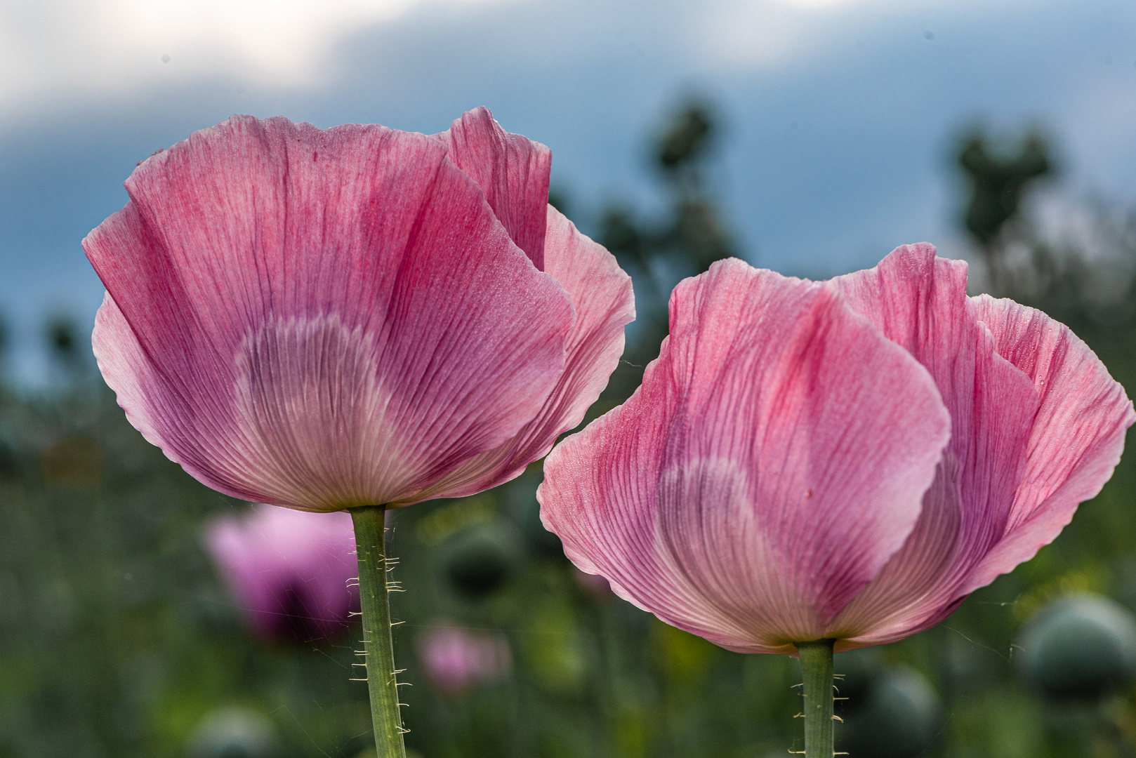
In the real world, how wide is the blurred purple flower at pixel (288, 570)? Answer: 8.0 centimeters.
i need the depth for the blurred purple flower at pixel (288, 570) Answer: 78.0 centimeters.
